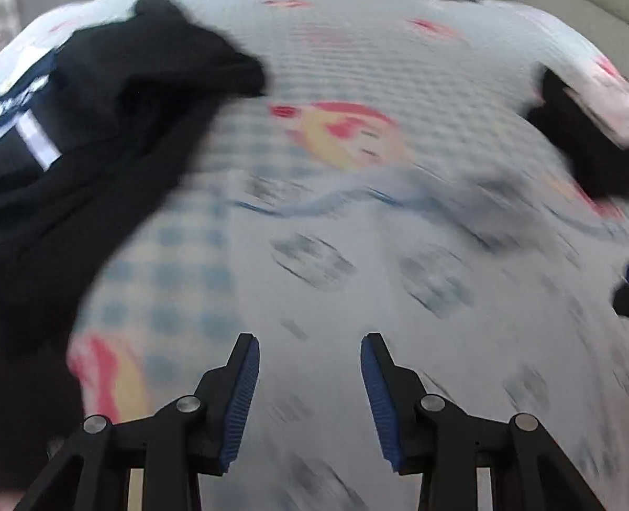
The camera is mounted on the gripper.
camera to the surface at <538, 388> distance pls
Answer in a sentence.
=> The distance from the camera to the surface at <538, 388> is 14.9 cm.
Distance of the checked bedspread at <367, 43> from the lens? Answer in a sentence.
=> The camera sees the checked bedspread at <367, 43> at a depth of 46.2 cm.
Locate a pale printed garment with one point.
=> <367, 268>
